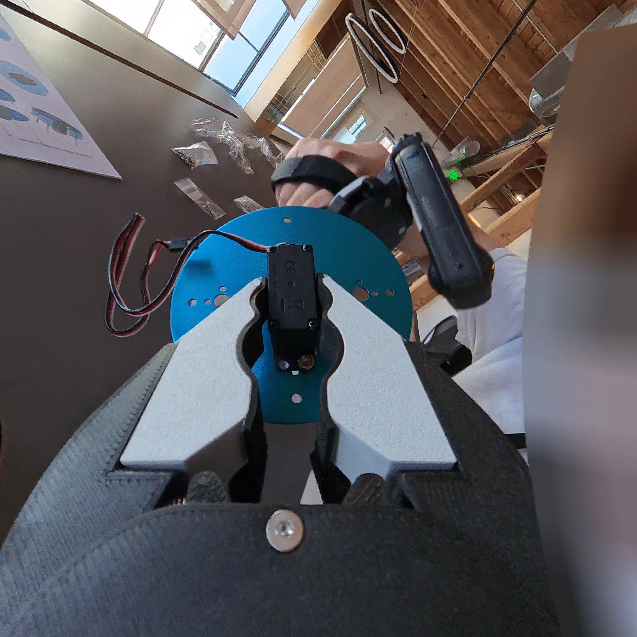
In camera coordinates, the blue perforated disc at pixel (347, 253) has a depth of 0.17 meters.
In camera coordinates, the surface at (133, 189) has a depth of 0.30 meters.
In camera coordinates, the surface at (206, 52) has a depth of 4.53 meters.
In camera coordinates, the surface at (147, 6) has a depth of 3.44 meters.
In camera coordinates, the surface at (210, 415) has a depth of 0.07 meters.
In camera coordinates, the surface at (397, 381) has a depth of 0.08 meters.
